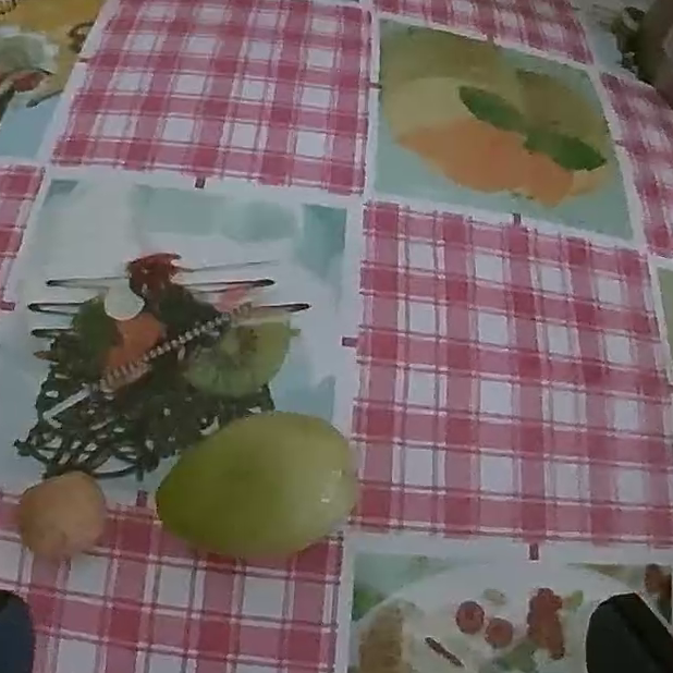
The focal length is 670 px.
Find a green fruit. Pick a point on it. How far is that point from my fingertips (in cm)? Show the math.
Where the fingertips would meet: pixel (302, 572), depth ≈ 13.1 cm
Green fruit: pixel (256, 485), depth ≈ 16.3 cm
Ahead = object depth - fingertip depth = 16.3 - 13.1 = 3.2 cm
Right of the fingertips ≈ -1.1 cm
Down from the fingertips ≈ -1.3 cm
Straight-line distance = √(ahead² + right² + down²) = √(3.2² + (-1.1)² + (-1.3)²) = 3.6 cm
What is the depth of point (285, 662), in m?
0.18
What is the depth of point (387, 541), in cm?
19.3
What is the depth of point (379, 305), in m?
0.22
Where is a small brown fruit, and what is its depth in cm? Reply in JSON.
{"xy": [62, 514], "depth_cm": 16.7}
